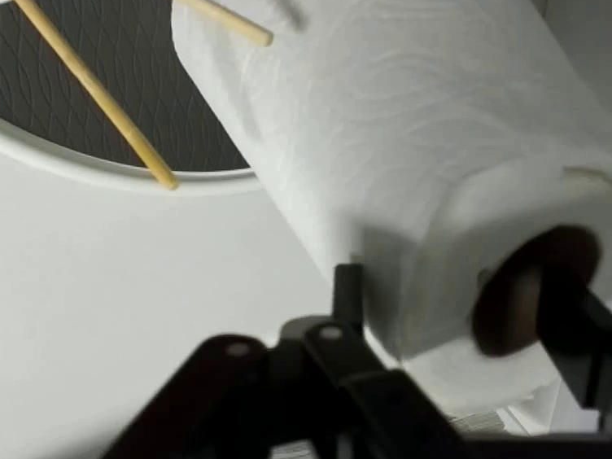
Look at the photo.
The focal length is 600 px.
Which sits closer to the camera, point column 151, row 278 or the roll located at column 421, row 107, in this frame? Answer in a sentence.
Of the two, point column 151, row 278 and the roll located at column 421, row 107, the one nearest the camera is the roll located at column 421, row 107.
More than 9.6 cm between the camera and point column 461, row 7?
yes
Pick the farther one: point column 338, row 225 or point column 431, row 407. Answer in a sentence.
Of point column 338, row 225 and point column 431, row 407, the more distant from the viewpoint is point column 338, row 225.
Estimate how far from the lens point column 252, row 380 is. Answer in centimeters. A rough figure will do. Answer in a sentence.
From where the picture was taken, point column 252, row 380 is about 11 cm away.
Camera distance of point column 610, row 142 (centimeters)? A rough figure will do. Answer in a sentence.
The distance from the camera to point column 610, row 142 is 14 cm.
